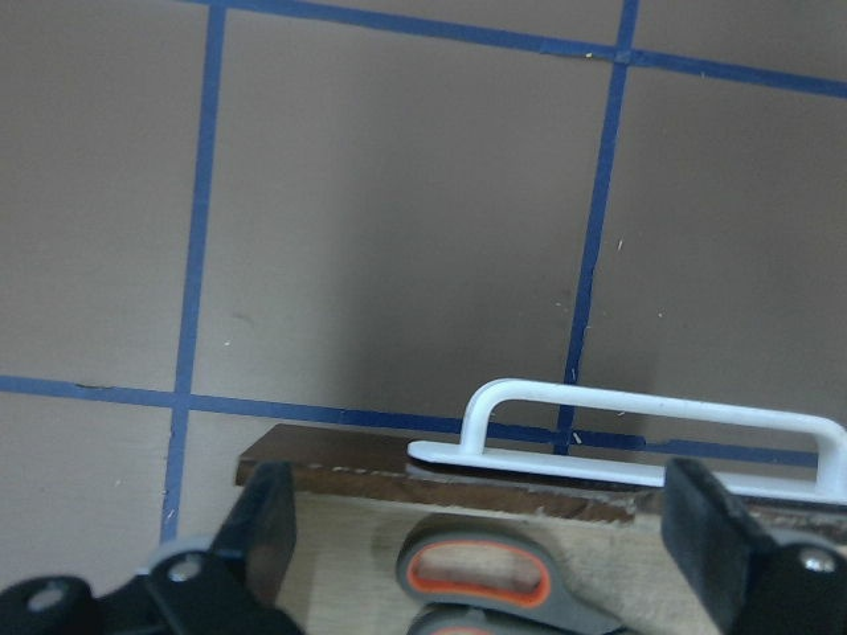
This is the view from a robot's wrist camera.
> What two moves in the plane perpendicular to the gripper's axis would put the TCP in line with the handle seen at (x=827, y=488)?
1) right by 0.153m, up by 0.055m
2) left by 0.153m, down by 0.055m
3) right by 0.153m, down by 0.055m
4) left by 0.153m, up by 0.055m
3) right by 0.153m, down by 0.055m
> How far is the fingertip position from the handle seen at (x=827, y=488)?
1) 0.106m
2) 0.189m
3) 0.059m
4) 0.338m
2) 0.189m
